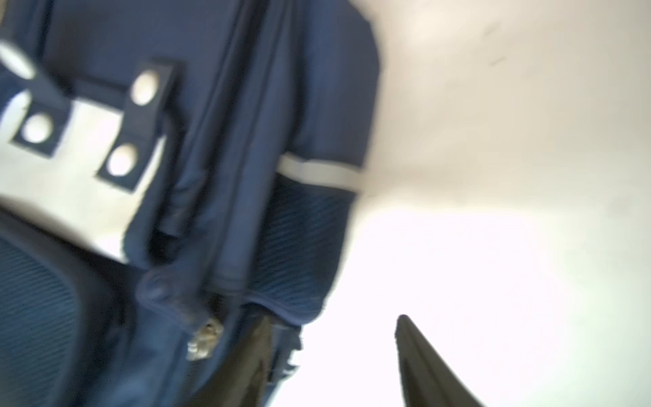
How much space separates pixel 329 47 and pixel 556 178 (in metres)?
0.17

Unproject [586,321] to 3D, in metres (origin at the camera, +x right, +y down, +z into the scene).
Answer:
(0.176, 0.081, 0.158)

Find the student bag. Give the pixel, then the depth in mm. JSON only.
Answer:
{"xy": [229, 141], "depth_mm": 113}

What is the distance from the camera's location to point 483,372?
170mm

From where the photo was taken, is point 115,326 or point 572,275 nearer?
point 115,326

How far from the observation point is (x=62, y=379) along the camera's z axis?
0.08 m

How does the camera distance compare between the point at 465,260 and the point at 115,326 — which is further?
the point at 465,260

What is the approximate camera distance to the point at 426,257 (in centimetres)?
17.2

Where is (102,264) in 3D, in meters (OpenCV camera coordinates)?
(-0.104, 0.028, 0.102)

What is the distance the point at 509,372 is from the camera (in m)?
0.17

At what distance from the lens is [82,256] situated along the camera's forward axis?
0.336 feet

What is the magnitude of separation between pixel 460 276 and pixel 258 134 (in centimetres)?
16.7

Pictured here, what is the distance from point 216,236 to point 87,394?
73mm

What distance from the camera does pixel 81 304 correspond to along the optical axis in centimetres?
8.8

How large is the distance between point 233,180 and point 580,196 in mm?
224

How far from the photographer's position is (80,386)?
0.09 meters

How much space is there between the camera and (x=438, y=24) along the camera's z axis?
0.543 ft

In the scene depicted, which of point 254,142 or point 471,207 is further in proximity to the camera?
point 471,207
